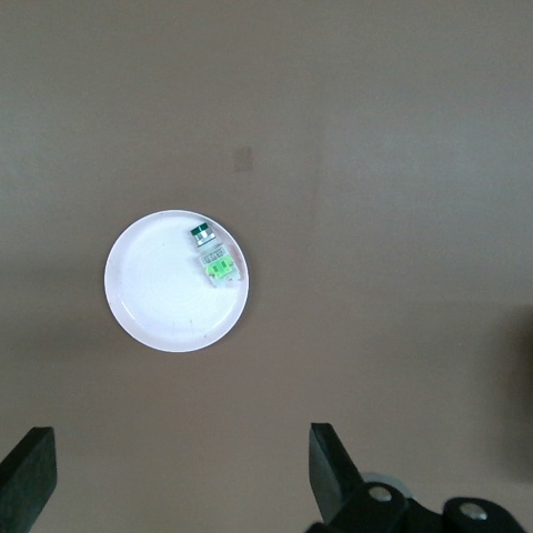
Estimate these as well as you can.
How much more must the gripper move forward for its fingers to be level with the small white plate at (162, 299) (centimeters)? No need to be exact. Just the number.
41
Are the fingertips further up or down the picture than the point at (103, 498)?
up
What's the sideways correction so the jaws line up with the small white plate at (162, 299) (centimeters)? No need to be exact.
6 left
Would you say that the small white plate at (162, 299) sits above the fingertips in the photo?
yes
